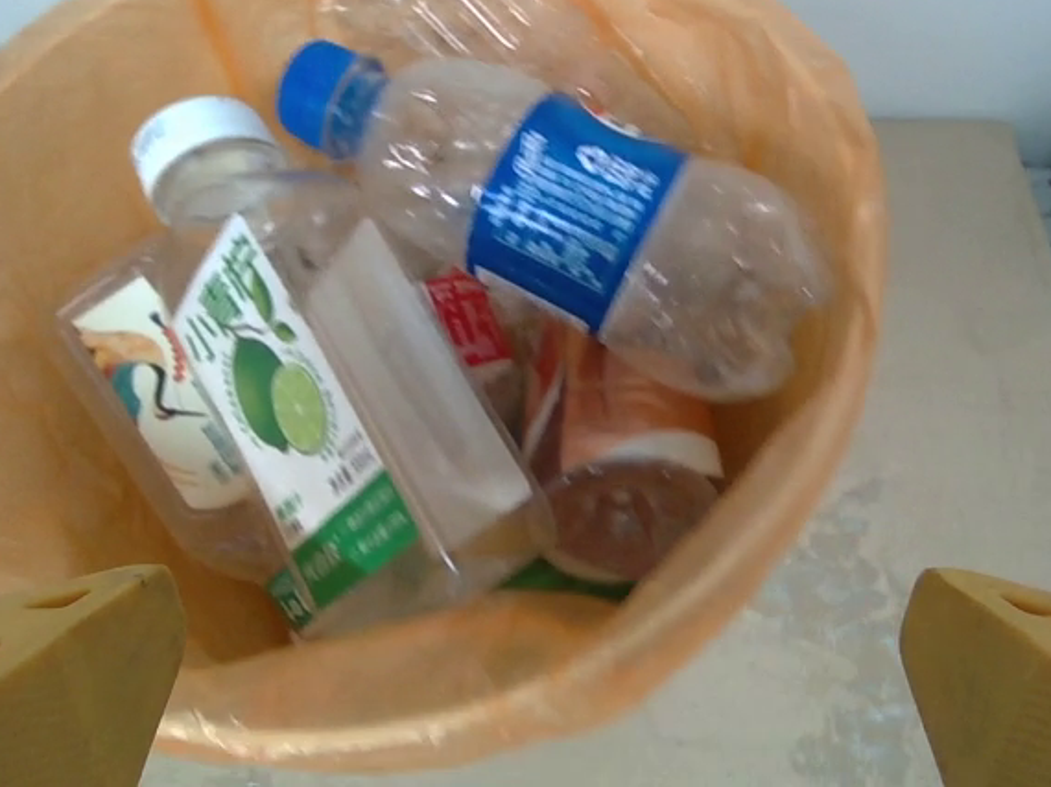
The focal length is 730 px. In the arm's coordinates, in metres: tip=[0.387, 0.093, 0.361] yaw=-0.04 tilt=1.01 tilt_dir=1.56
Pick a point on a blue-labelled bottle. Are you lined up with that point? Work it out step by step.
Blue-labelled bottle: pixel (673, 253)
Where the gripper would land if lowered vertically: (554, 657)
Gap right in the picture ~ 0.029 m
Gap up in the picture ~ 0.089 m
Picture right, in the arm's axes = (cos(yaw), sin(yaw)) = (cos(-0.04), sin(-0.04)) = (0.999, -0.040)
Picture up, in the arm's axes = (-sin(yaw), cos(yaw)) = (0.040, 0.999)
Move = gap right * picture right + gap up * picture up = 0.029 * (0.999, -0.040) + 0.089 * (0.040, 0.999) = (0.033, 0.088) m
New position = tip + move = (0.387, 0.093) + (0.033, 0.088) = (0.420, 0.181) m
Length of the move = sqrt(0.033**2 + 0.088**2) = 0.094 m
Lined up (within 0.02 m)? 0.094 >= 0.02, so no
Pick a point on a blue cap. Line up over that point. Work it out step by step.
Blue cap: pixel (321, 63)
Where the gripper would land if lowered vertically: (554, 657)
Gap right in the picture ~ -0.064 m
Gap up in the picture ~ 0.151 m
Picture right, in the arm's axes = (cos(yaw), sin(yaw)) = (cos(-0.04), sin(-0.04)) = (0.999, -0.040)
Picture up, in the arm's axes = (-sin(yaw), cos(yaw)) = (0.040, 0.999)
Move = gap right * picture right + gap up * picture up = -0.064 * (0.999, -0.040) + 0.151 * (0.040, 0.999) = (-0.058, 0.153) m
New position = tip + move = (0.387, 0.093) + (-0.058, 0.153) = (0.329, 0.246) m
Length of the move = sqrt((-0.058)**2 + 0.153**2) = 0.164 m
Lined up to begin with (within 0.02 m)? 0.164 >= 0.02, so no
